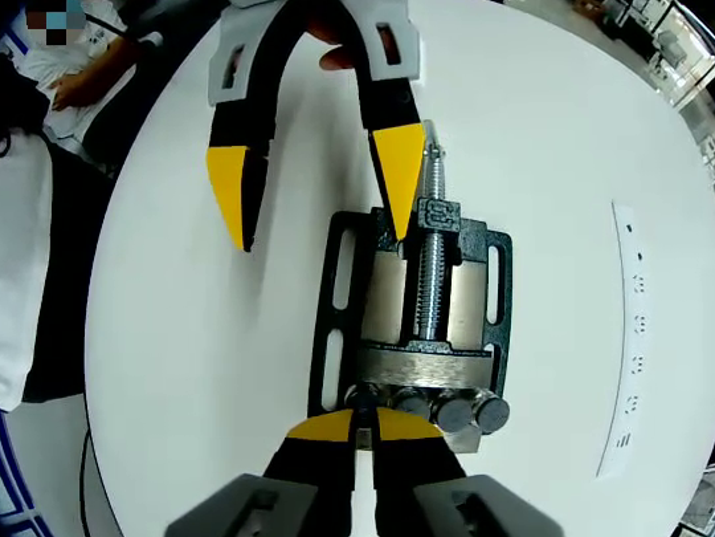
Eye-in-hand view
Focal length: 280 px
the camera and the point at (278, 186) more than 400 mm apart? No
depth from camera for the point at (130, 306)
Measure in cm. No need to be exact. Around 20 cm
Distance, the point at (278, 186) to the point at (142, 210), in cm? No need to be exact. Around 16 cm
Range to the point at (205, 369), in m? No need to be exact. Around 0.19 m
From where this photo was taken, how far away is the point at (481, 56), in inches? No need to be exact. Around 10 in
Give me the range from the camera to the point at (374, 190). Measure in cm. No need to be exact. Around 21 cm
